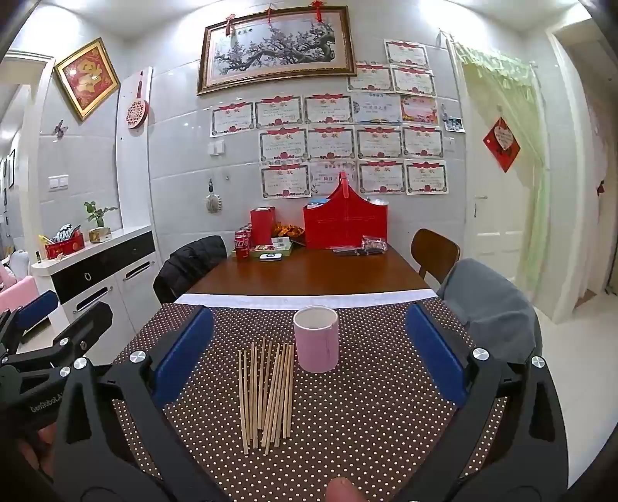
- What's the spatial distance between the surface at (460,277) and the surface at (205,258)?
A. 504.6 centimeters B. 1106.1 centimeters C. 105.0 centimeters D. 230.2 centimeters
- C
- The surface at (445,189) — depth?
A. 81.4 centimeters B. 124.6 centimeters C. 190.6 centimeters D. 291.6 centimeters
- B
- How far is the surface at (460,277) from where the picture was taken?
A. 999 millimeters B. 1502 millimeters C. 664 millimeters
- C
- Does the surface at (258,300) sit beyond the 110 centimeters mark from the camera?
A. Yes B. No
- B
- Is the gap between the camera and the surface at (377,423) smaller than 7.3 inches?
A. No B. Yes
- A
